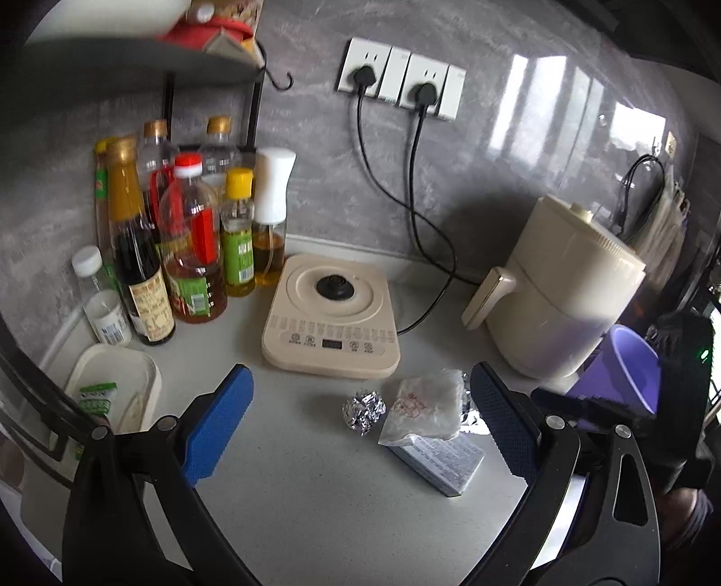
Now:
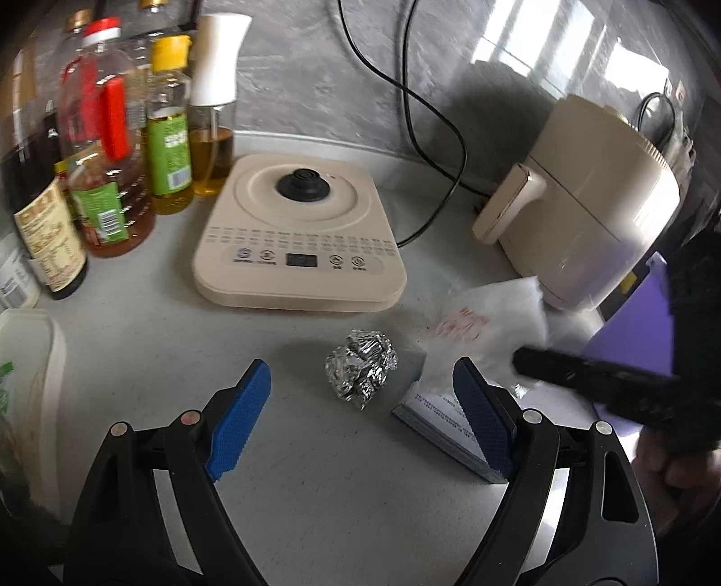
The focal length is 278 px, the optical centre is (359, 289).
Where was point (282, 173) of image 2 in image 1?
[320, 275]
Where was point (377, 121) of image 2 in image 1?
[392, 232]
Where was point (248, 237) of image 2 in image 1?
[298, 325]
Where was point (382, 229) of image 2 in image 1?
[388, 322]
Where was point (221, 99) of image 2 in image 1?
[276, 220]
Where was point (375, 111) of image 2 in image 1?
[390, 224]
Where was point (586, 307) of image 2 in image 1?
[558, 375]
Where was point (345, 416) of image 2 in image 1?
[351, 440]
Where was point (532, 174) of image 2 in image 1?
[504, 274]
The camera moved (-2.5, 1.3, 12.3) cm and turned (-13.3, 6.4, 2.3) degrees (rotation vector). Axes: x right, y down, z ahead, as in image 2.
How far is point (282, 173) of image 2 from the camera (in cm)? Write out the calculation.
In image 1: (320, 275)
Lens distortion: too large to triangulate
Estimated depth ≈ 28.4 cm
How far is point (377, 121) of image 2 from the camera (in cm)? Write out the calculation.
In image 1: (392, 232)
Lens distortion: too large to triangulate
Estimated depth ≈ 31.4 cm
